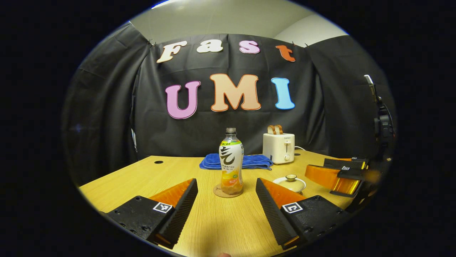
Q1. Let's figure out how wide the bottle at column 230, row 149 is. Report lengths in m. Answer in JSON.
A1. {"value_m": 0.053}

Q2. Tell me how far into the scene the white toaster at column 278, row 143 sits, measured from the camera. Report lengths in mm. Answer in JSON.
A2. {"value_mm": 494}

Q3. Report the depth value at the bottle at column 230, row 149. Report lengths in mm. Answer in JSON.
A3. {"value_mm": 255}

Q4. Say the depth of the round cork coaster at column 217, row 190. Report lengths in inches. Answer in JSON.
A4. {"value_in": 11.7}

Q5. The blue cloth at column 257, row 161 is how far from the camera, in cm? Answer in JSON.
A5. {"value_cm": 51.0}

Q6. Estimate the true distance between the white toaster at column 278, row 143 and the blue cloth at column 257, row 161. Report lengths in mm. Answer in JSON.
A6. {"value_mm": 136}

